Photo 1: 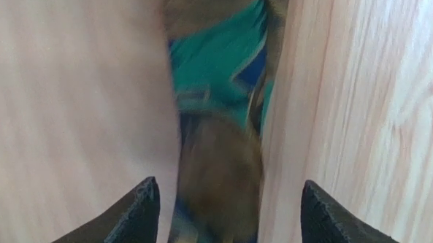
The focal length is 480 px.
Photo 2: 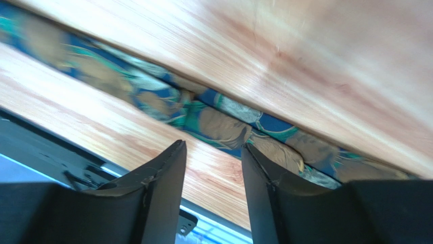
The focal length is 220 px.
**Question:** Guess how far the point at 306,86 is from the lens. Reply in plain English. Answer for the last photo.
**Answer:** The camera is 162 mm from the point at 306,86.

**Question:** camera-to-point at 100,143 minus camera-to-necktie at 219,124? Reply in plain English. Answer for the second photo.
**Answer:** Approximately 83 mm.

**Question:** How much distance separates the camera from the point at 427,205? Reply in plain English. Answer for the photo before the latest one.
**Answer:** Estimated at 177 mm.

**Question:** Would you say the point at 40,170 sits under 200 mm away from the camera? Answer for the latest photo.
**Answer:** Nope

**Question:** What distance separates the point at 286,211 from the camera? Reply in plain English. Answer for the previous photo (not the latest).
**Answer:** 188 mm.

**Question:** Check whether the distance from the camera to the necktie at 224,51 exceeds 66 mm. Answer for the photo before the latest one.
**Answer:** Yep

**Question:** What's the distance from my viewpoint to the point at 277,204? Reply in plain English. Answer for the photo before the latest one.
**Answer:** Roughly 187 mm from the viewpoint.

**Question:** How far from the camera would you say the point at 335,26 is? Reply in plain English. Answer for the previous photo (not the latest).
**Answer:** I'd say 149 mm.

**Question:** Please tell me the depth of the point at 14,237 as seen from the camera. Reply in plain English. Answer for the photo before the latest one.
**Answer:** Depth: 215 mm.

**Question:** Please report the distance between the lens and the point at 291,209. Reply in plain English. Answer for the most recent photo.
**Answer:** Roughly 53 mm from the viewpoint.

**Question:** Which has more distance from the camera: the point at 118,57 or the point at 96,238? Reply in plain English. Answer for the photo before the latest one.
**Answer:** Farther: the point at 118,57

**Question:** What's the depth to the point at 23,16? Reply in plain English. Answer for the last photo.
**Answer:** Around 192 mm.

